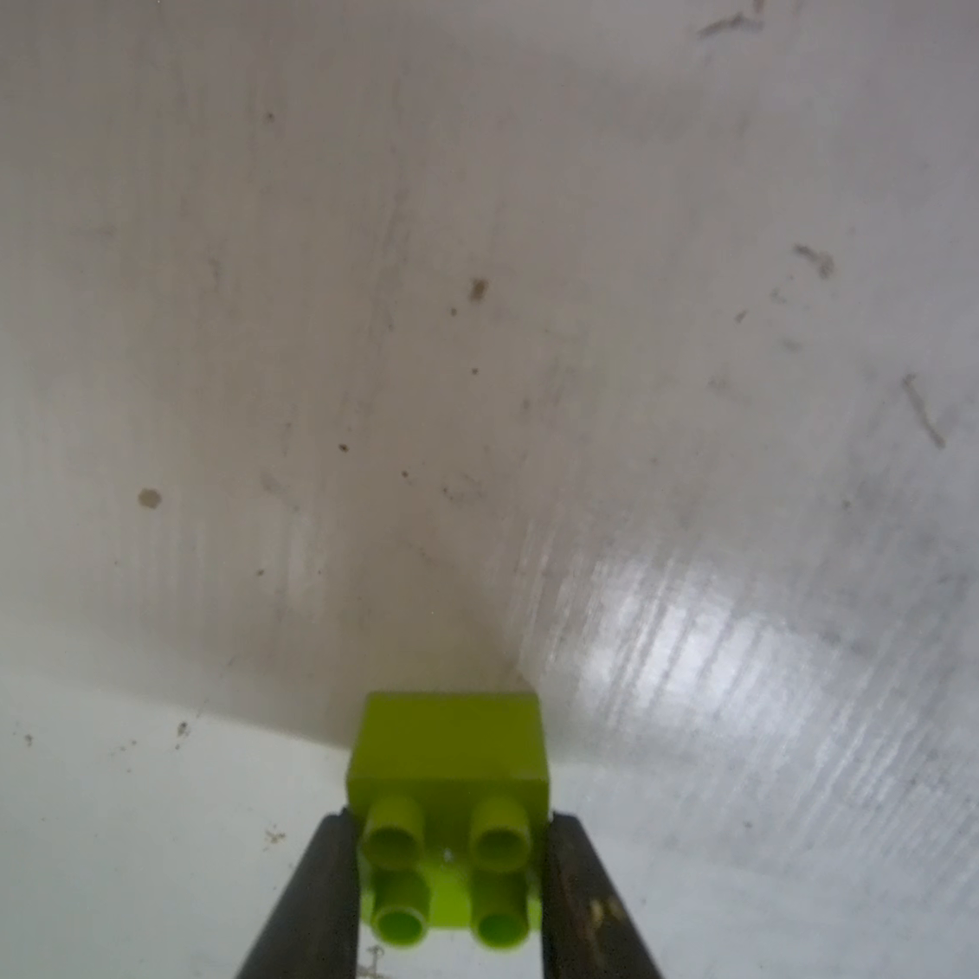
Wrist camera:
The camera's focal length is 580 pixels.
1. I need the offset from my fingertips to the end lime green brick at (450, 788) along my own left/right, up/down and forward/back axes.
Left: 0.0 centimetres, then up: 1.5 centimetres, then back: 0.2 centimetres
